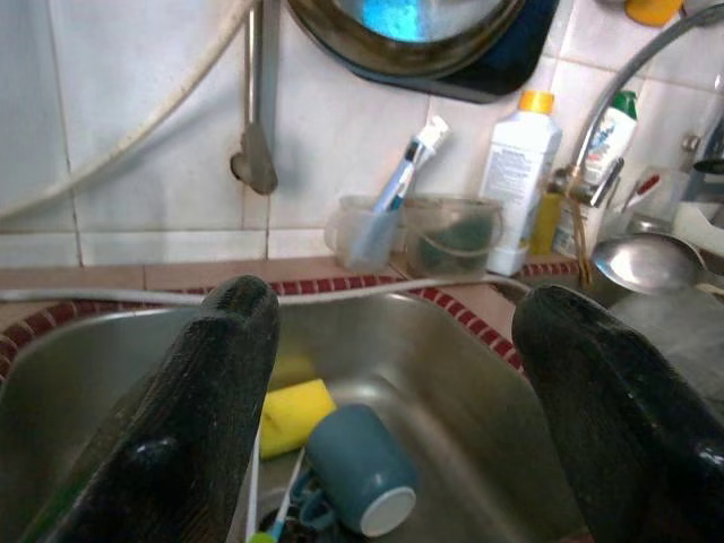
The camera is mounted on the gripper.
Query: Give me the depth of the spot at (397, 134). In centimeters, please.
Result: ~55.4cm
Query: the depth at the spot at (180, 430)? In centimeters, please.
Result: ~5.8cm
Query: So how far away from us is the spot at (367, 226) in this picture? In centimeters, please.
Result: ~51.6cm
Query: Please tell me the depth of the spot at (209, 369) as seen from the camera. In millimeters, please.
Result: ~67mm
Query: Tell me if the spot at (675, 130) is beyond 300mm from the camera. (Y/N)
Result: Y
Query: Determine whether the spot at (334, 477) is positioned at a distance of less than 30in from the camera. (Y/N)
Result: Y
